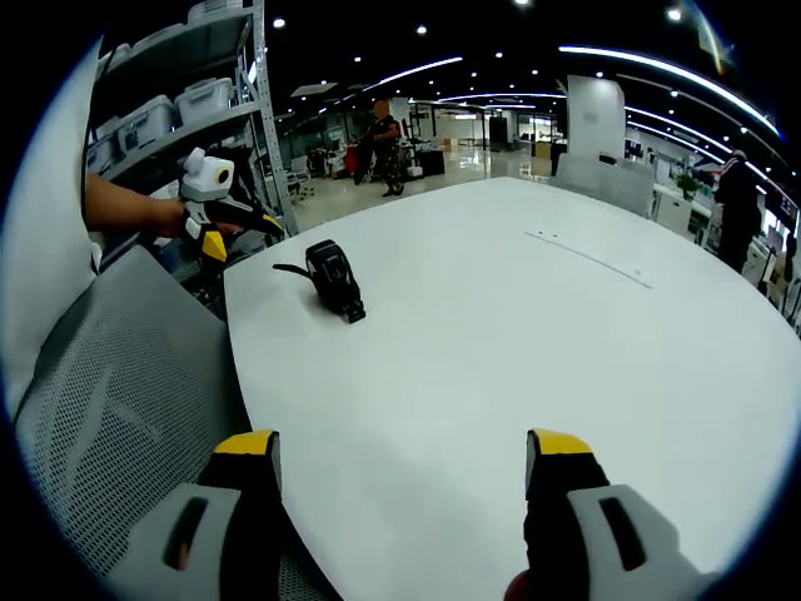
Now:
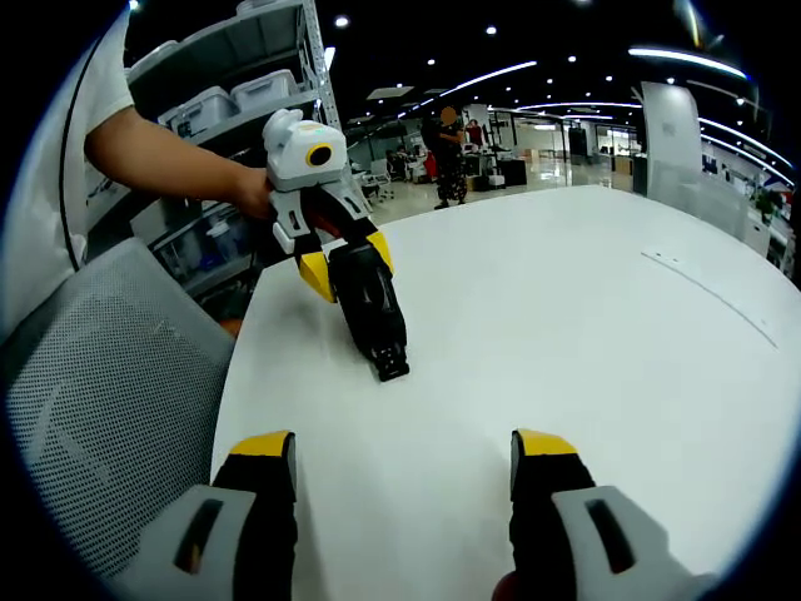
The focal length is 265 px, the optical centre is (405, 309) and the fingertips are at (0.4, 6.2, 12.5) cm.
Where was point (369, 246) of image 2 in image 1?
[333, 244]
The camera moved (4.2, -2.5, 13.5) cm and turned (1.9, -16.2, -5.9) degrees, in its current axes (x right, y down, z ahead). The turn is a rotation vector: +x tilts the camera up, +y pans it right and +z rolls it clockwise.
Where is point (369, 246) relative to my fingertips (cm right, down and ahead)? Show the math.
Match in image 1: (333, 244)
Lens distortion: small
Corrected for the turn = (333, 244) rotated by (-1.9, 16.2, 5.9) degrees = (416, 252)
Parallax in x = 416 - 369 = 47 px
Pixels from centre = 416 - 405 = 11 px
Depth = (focal length * move right - pixels from centre * move ahead) / parallax = (265 * 4.2 - 11 * 13.5) / 47 = (1113 - 148.5) / 47 = 964.5 / 47 = 20.5 cm
Right of the camera ≈ -2.9 cm
Down from the camera ≈ -5.1 cm
Offset = (right, down, depth) - fingertips = (-2.9, -5.1, 20.5) - (0.4, 6.2, 12.5) = (-3.3, -11.3, 8.0) cm
Between the fingers? no
